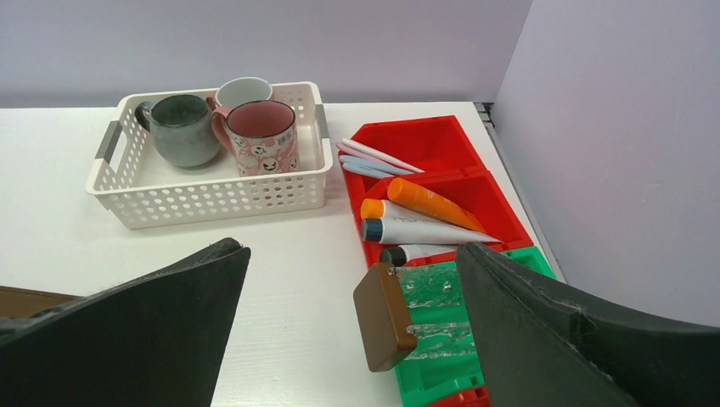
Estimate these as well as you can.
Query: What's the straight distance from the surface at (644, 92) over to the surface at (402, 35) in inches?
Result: 14.3
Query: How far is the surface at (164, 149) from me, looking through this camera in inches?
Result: 20.6
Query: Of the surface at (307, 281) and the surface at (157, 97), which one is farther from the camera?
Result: surface at (157, 97)
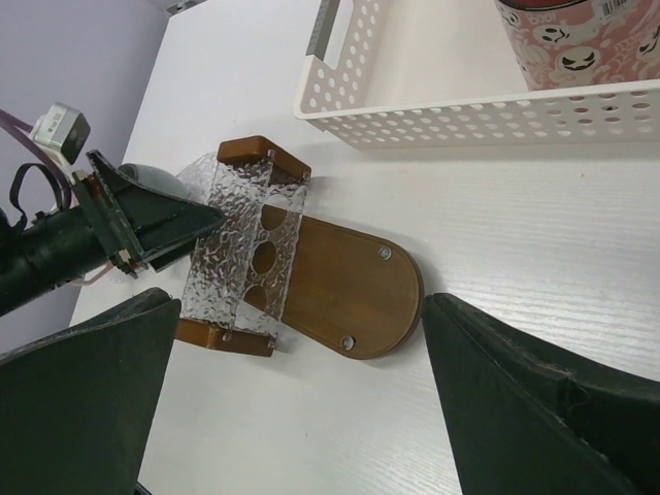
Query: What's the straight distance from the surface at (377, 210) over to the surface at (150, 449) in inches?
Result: 15.2
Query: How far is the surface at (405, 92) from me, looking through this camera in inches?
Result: 16.8
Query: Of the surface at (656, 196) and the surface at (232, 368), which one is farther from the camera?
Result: surface at (232, 368)
